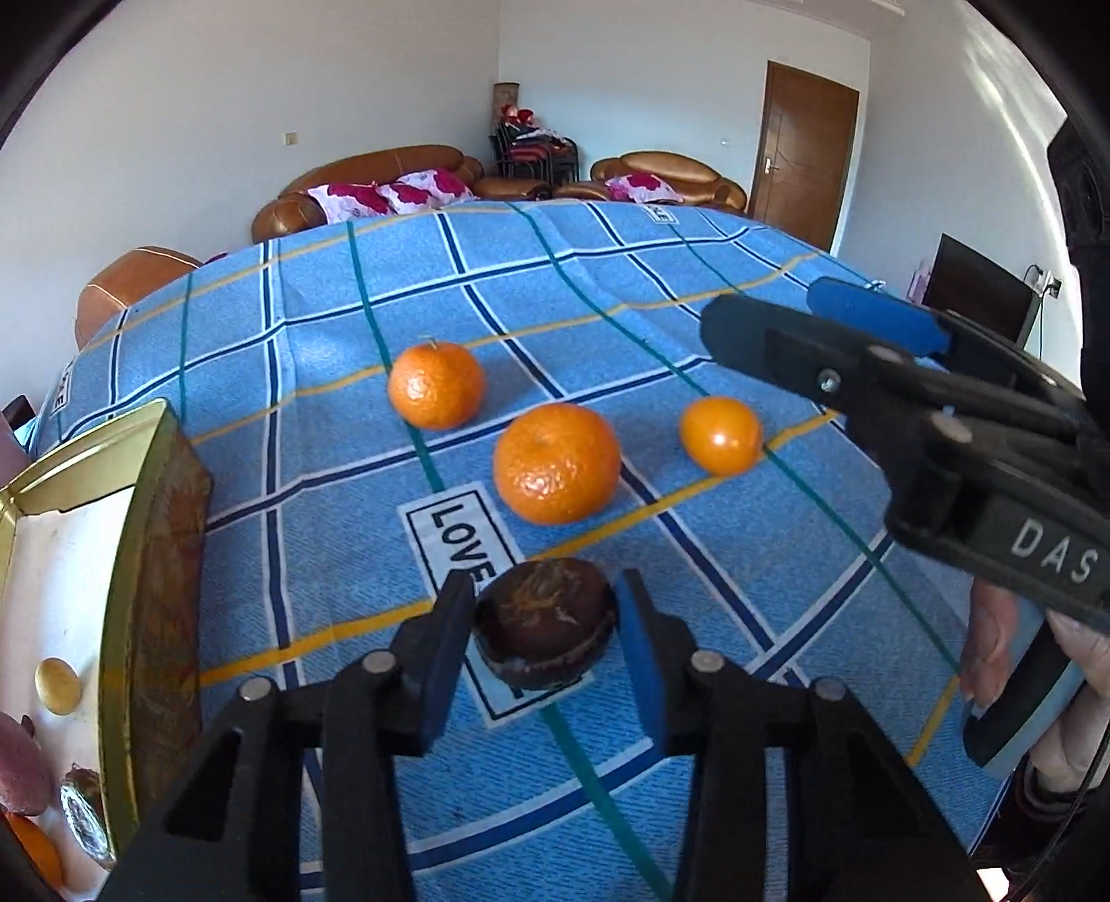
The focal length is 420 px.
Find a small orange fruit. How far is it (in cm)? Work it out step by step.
Position in the image: (556, 458)
Edge pixels: (493, 464), (620, 464)
Apparent span = 620 - 493 = 127 px
Physical span ≈ 4.6 cm
Depth = focal length · physical span / apparent span = 420 · 4.6 / 127 = 15.2 cm
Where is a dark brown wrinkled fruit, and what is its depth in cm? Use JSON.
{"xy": [545, 618], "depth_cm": 10.6}
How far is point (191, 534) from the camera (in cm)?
13.9
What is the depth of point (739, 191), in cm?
277.3
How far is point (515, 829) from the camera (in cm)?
8.7
